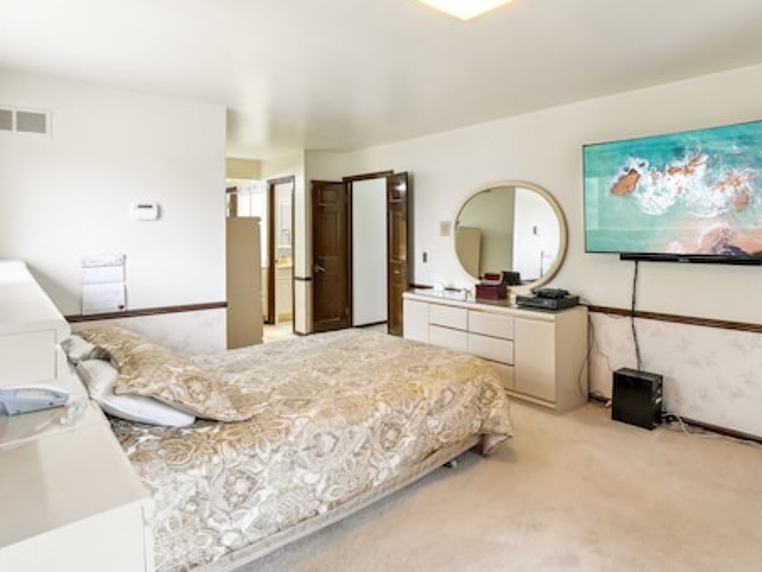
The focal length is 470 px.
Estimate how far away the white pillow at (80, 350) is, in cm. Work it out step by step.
Endpoints: (63, 349), (97, 349)
Actual size ~ 15.0 cm
Apparent size = 97 - 63 = 34 px
Distance from the camera = focal length * actual size / apparent size = 470 * 15.0 / 34 = 207.4 cm
